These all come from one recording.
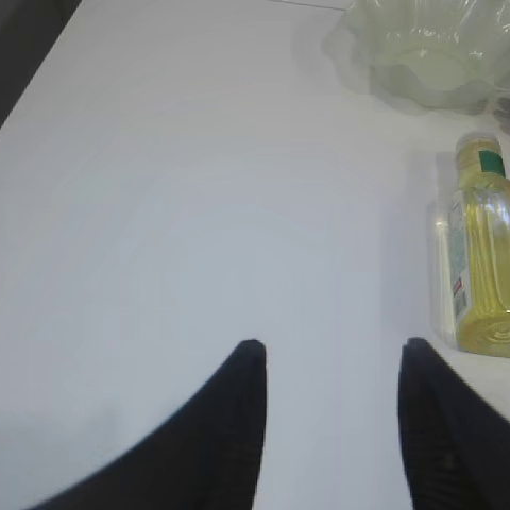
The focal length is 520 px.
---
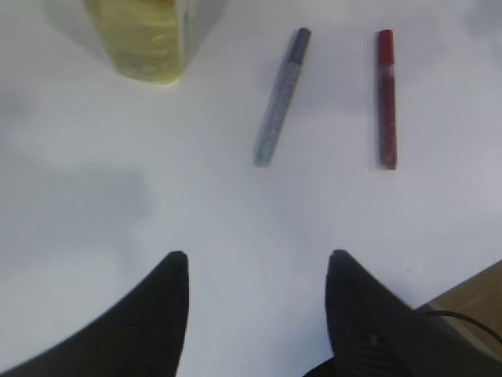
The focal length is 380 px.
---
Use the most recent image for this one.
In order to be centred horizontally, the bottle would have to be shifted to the right.
